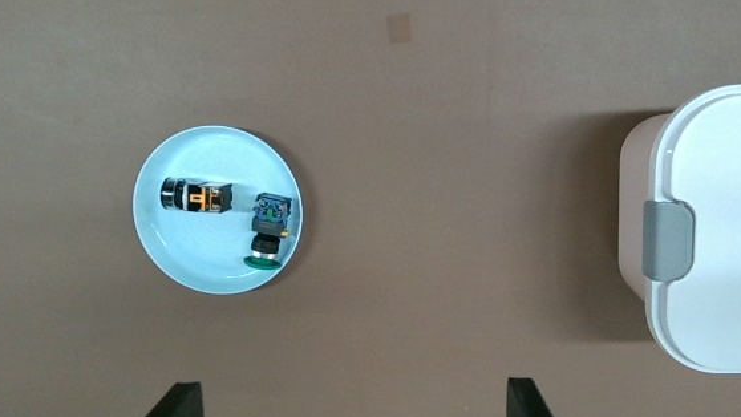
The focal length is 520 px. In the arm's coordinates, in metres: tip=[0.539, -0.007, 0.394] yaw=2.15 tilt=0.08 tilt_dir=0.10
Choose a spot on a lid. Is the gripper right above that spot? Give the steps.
Lid: pixel (729, 190)
Where the gripper would land: (395, 192)
Offset right in the picture ≈ 0.264 m
Offset up in the picture ≈ 0.022 m
Picture right, in the arm's axes = (cos(yaw), sin(yaw)) = (cos(2.15), sin(2.15)) = (-0.547, 0.837)
Picture up, in the arm's axes = (-sin(yaw), cos(yaw)) = (-0.837, -0.547)
Move = offset right × picture right + offset up × picture up = 0.264 × (-0.547, 0.837) + 0.022 × (-0.837, -0.547) = (-0.163, 0.209) m
Goal = tip + move = (0.539, -0.007) + (-0.163, 0.209) = (0.376, 0.202) m
Distance to move = √((-0.163)² + 0.209²) = 0.265 m
Lined up (within 0.02 m)? 0.265 ≥ 0.02, so no
